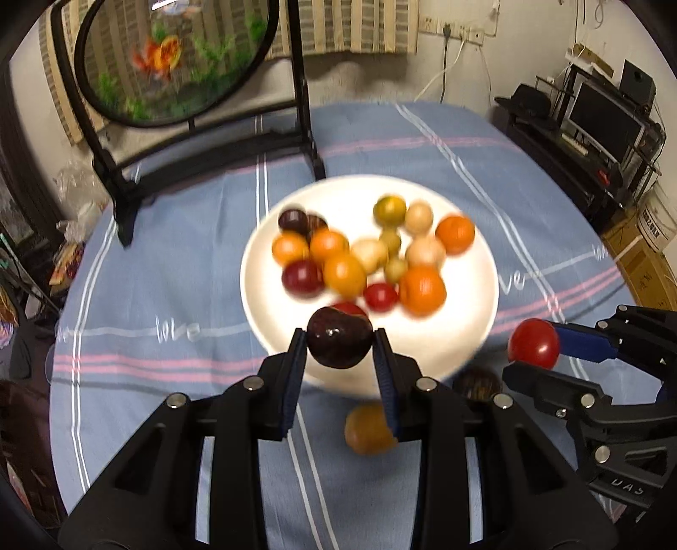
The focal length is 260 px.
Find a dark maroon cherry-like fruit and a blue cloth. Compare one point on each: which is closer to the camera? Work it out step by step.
Dark maroon cherry-like fruit: at (339, 339), depth ≈ 10.9 cm
Blue cloth: at (153, 321), depth ≈ 23.7 cm
Compare the depths: 10.9 < 23.7
Closer: dark maroon cherry-like fruit
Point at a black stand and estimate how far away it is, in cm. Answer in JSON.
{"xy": [127, 195], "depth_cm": 32.4}
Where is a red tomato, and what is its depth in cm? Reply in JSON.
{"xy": [534, 340], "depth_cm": 9.5}
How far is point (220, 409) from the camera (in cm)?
6.3
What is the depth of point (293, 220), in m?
0.253
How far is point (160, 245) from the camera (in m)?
0.304
